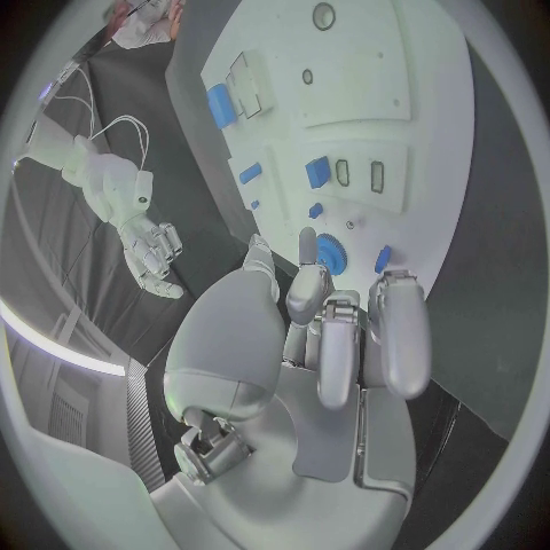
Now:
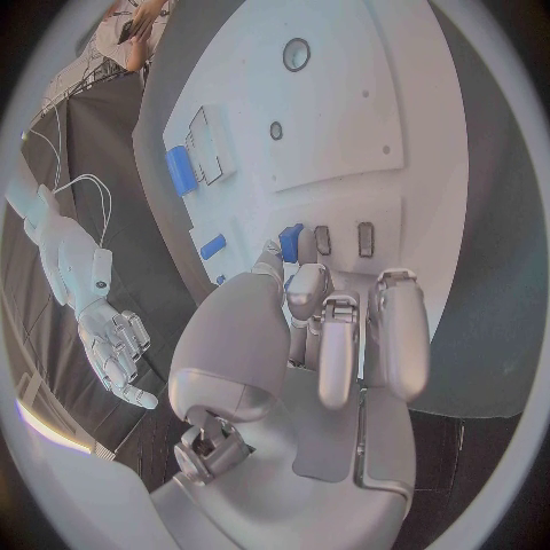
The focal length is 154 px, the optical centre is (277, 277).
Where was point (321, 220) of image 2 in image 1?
[342, 155]
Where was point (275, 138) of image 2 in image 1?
[307, 82]
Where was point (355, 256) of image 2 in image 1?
[368, 189]
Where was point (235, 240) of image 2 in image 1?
[270, 168]
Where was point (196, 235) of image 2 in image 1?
[234, 164]
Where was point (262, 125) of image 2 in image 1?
[296, 71]
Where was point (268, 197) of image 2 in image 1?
[300, 132]
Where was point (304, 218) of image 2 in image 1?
[328, 152]
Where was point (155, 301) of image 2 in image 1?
[189, 229]
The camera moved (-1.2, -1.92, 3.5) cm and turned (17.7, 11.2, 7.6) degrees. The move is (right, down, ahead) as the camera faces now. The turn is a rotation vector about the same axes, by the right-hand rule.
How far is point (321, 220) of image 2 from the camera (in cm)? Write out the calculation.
Match in image 1: (342, 155)
Lens distortion: too large to triangulate
Depth by eye ≈ 12.5 cm
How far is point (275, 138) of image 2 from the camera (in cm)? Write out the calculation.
Match in image 1: (307, 82)
Lens distortion: too large to triangulate
Depth by eye ≈ 10.9 cm
